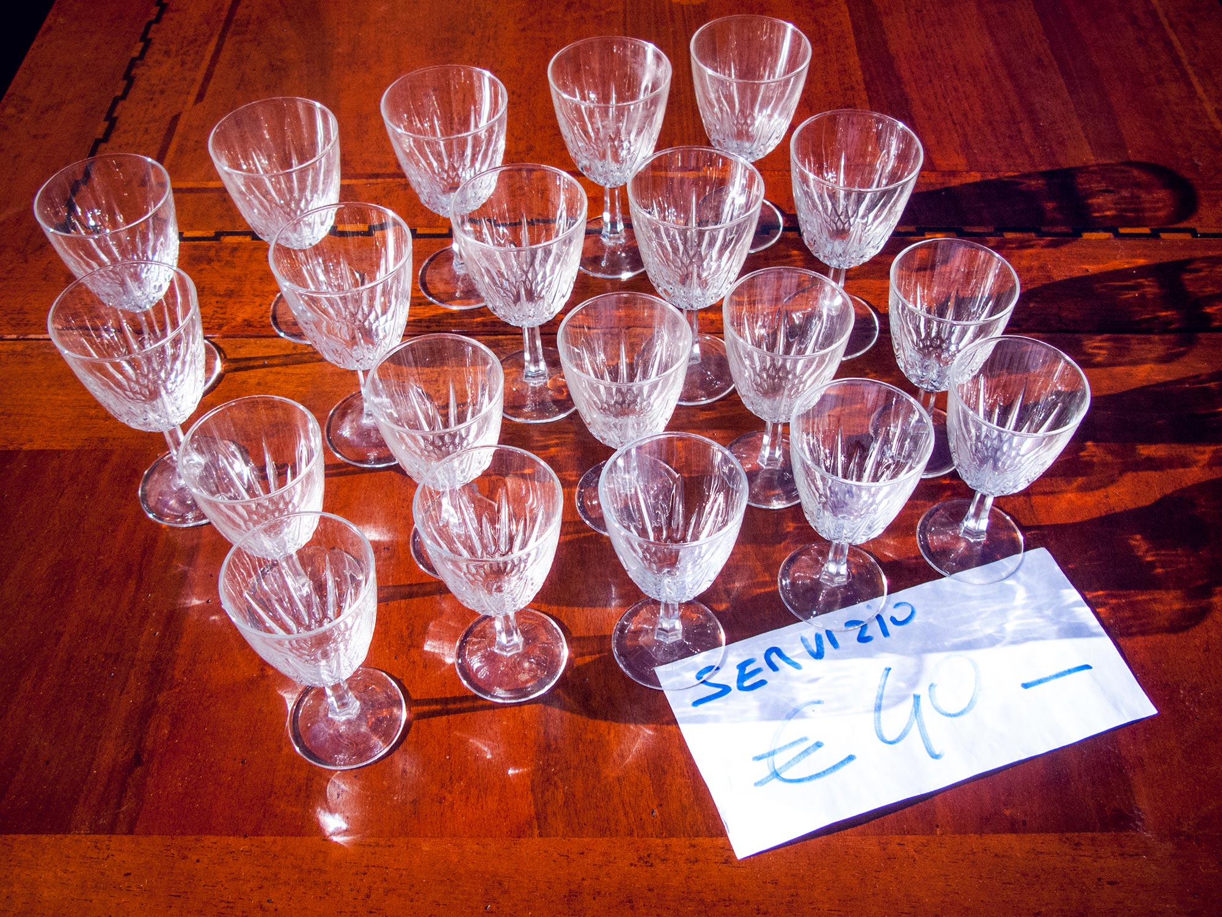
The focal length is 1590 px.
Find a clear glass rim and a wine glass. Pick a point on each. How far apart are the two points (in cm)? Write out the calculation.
Clear glass rim: pixel (282, 519), depth ≈ 69.2 cm
Wine glass: pixel (139, 364), depth ≈ 72.8 cm
Offset in the image plane ≈ 10.1 cm
Depth offset = 72.8 - 69.2 = 3.6 cm
Straight-line distance = √(offset in the image plane² + depth offset²) = √(10.1² + 3.6²) = 10.7 cm
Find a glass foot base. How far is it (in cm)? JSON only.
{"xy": [352, 730], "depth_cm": 70.2}
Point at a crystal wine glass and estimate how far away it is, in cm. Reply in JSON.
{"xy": [348, 305], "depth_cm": 74.3}
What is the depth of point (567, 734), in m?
0.699
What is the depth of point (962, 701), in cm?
70.7
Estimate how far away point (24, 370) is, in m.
0.834
